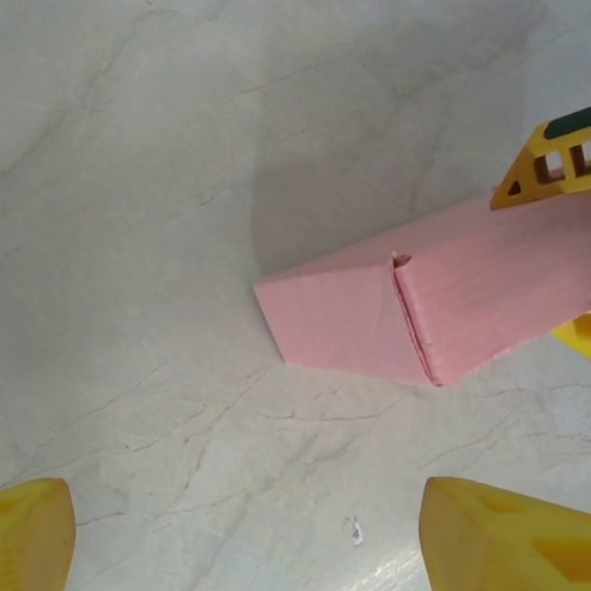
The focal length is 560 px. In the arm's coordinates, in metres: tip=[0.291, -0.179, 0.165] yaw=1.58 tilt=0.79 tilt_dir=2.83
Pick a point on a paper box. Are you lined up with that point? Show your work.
Paper box: pixel (476, 298)
Spot straight below the gripper: (135, 483)
Error right in the picture ≈ 0.087 m
Error up in the picture ≈ 0.055 m
Picture right, in the arm's axes = (cos(yaw), sin(yaw)) = (cos(1.58), sin(1.58)) = (-0.009, 1.000)
Picture up, in the arm's axes = (-sin(yaw), cos(yaw)) = (-1.000, -0.009)
Move = error right * picture right + error up * picture up = 0.087 * (-0.009, 1.000) + 0.055 * (-1.000, -0.009) = (-0.056, 0.087) m
Goal = tip + move = (0.291, -0.179) + (-0.056, 0.087) = (0.235, -0.092) m
Length of the move = sqrt((-0.056)^2 + 0.087^2) = 0.103 m
Lined up (within 0.02 m)? 0.103 >= 0.02, so no
